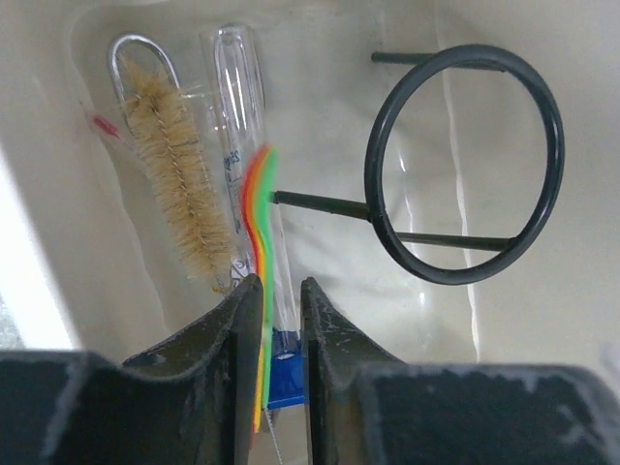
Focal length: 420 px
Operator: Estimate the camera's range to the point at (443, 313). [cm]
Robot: 29.6cm.
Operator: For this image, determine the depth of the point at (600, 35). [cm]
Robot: 15.4cm.
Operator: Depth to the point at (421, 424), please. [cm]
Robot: 3.2cm.
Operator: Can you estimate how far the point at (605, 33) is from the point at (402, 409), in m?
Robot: 0.178m.
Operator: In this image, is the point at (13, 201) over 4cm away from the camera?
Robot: Yep.
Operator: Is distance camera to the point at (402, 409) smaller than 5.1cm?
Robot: Yep.
